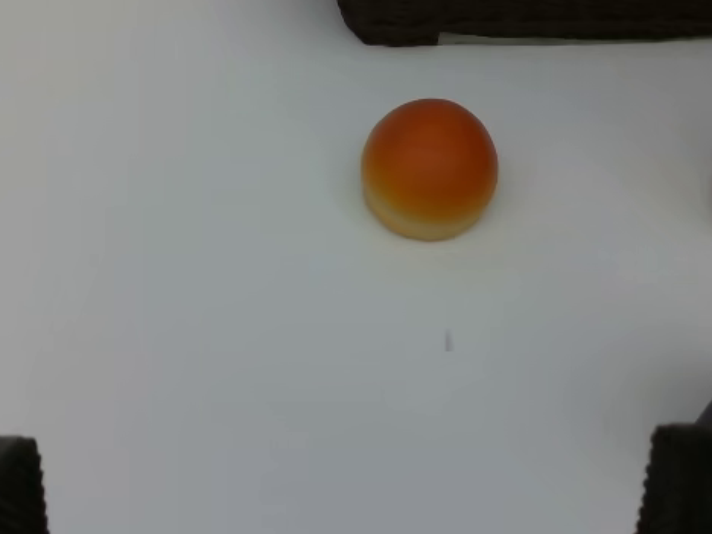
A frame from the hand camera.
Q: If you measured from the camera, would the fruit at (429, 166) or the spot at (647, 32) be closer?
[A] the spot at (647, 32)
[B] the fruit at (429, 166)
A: B
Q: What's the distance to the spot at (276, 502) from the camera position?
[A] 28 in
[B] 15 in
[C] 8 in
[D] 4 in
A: B
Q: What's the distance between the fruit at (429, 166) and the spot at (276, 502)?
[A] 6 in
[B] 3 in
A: A
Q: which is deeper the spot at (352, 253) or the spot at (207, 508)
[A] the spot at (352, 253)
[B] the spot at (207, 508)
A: A
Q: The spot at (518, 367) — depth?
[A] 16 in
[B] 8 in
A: A
